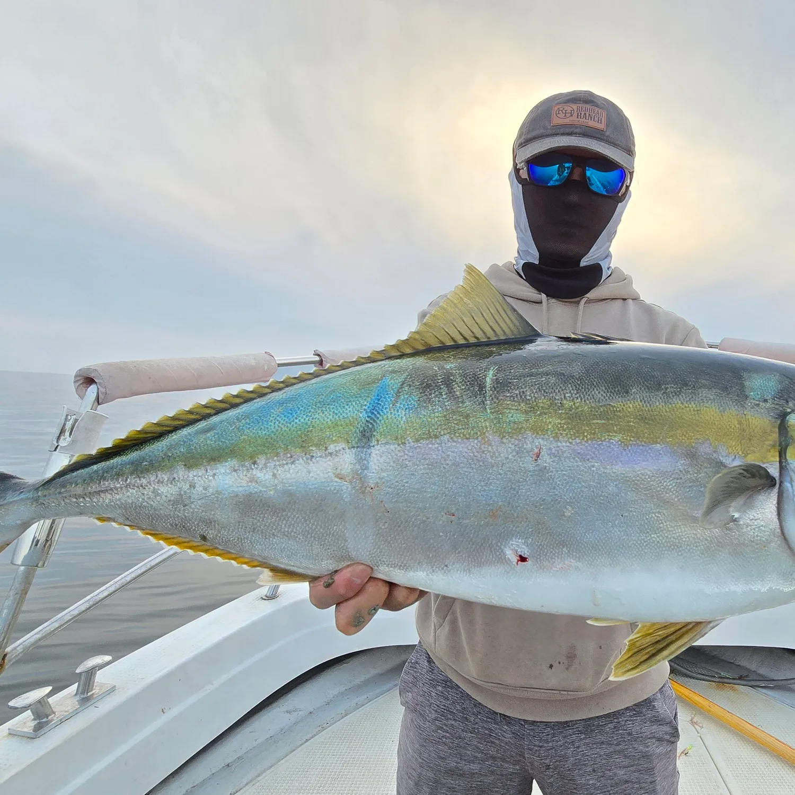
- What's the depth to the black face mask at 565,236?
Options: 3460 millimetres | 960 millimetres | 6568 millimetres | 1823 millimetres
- 960 millimetres
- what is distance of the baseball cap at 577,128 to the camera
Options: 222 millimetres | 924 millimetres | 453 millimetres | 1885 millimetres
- 924 millimetres
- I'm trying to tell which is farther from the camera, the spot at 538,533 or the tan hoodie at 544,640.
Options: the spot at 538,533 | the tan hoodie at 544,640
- the tan hoodie at 544,640
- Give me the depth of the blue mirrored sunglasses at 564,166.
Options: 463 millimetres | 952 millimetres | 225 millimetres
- 952 millimetres
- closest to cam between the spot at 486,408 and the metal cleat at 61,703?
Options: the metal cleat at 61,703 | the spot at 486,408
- the spot at 486,408
